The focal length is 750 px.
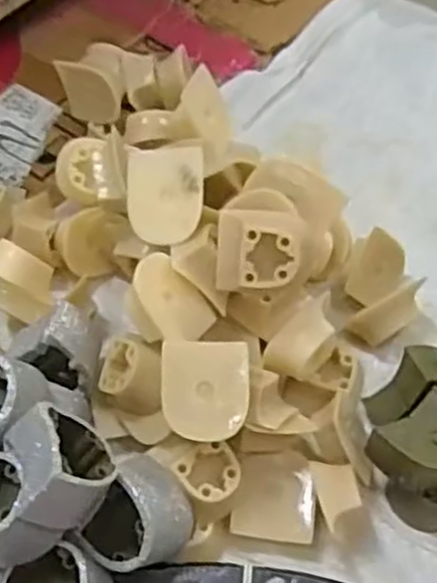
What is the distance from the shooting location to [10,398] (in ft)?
1.135

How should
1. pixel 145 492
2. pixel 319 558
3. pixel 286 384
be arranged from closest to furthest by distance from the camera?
pixel 145 492, pixel 319 558, pixel 286 384

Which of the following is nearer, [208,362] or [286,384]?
[208,362]

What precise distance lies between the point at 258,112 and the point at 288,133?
30 mm

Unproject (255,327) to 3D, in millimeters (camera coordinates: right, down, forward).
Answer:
(20, 20, 409)

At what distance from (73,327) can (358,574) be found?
0.196 m

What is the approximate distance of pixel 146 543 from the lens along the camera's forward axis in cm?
33.6

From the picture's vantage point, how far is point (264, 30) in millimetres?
626

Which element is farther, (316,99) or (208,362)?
(316,99)

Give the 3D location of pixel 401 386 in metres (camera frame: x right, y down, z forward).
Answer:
(0.097, 0.051, 0.406)

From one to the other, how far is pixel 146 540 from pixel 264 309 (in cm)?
13.9

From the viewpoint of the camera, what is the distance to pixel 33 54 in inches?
23.24

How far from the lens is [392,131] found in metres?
0.568

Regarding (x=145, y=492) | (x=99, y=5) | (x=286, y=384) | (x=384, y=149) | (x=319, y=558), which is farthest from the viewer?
(x=99, y=5)

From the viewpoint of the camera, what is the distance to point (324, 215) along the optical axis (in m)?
0.403

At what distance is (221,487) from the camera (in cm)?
36.5

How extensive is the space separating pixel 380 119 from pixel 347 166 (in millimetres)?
56

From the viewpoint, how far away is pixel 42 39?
60.8 cm

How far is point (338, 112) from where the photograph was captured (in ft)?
1.901

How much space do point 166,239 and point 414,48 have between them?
31.9cm

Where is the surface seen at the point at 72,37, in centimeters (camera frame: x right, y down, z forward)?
(-11.6, -19.8, 61.1)

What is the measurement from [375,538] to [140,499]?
0.132 m

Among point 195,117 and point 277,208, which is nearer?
point 277,208
